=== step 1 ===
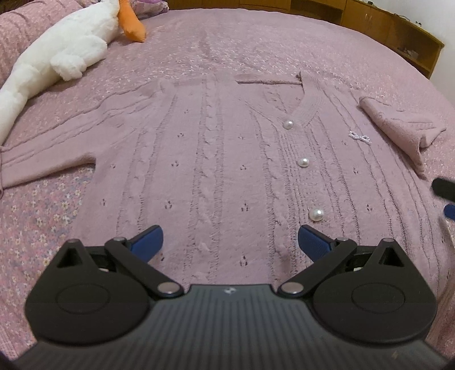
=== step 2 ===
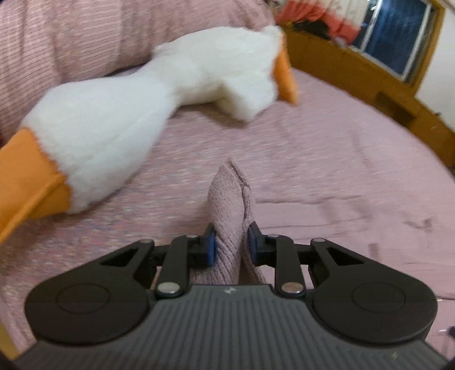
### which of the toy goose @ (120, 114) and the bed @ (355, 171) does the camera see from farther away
The bed.

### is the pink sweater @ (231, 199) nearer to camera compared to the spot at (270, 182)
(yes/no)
Yes.

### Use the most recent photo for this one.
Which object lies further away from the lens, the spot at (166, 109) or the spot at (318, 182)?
The spot at (318, 182).

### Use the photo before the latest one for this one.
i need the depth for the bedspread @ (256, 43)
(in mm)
519 mm.

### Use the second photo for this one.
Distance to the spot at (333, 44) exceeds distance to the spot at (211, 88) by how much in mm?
1411 mm.

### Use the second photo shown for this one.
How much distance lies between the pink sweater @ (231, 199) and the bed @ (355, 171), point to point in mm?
412 mm.

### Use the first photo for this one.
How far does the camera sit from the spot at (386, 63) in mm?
590 mm.

